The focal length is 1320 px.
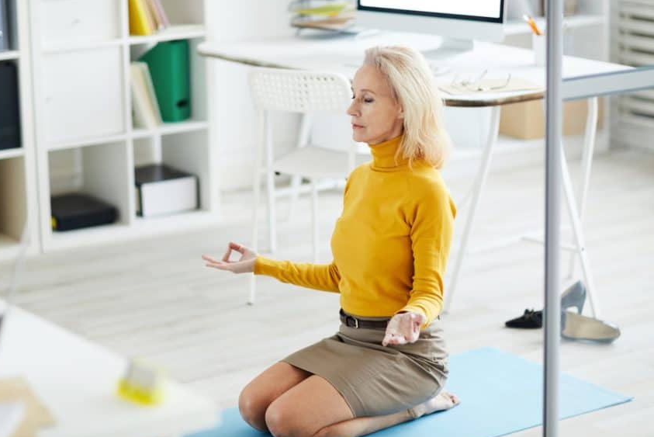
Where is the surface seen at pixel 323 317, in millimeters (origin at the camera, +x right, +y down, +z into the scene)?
(-9, 299, 4001)

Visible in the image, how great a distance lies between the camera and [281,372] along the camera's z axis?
10.3 ft

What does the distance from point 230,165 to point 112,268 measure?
1.16m

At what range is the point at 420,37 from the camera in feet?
15.6

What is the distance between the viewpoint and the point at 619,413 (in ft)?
10.6

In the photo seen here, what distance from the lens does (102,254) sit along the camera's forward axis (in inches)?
184

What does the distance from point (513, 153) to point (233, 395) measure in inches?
112

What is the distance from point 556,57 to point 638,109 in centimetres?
49

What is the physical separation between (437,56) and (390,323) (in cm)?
176

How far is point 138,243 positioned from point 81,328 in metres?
0.91

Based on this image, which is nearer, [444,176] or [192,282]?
[192,282]

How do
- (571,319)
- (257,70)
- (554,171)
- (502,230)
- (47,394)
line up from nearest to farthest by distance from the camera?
1. (47,394)
2. (554,171)
3. (571,319)
4. (257,70)
5. (502,230)

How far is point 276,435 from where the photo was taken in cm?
303

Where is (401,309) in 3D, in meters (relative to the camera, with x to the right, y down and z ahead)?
(0.17, 0.20, 2.96)

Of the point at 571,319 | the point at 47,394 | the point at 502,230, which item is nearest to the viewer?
the point at 47,394

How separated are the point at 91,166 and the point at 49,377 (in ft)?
10.4

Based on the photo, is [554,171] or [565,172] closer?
[554,171]

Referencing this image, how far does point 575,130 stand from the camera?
4.06 m

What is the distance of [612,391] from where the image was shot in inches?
133

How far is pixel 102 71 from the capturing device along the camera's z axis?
4.74 m

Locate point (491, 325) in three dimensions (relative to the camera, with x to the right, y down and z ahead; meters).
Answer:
(0.49, 0.32, 3.92)

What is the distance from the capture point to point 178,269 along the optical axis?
4.51m

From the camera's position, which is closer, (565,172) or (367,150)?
(565,172)
